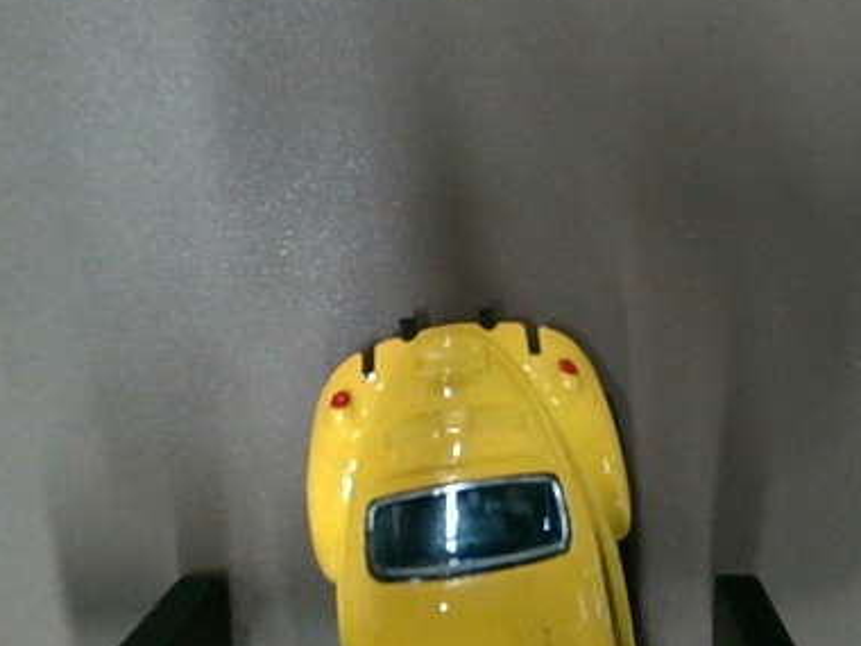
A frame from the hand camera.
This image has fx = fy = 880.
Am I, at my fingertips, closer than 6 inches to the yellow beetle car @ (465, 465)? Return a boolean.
True
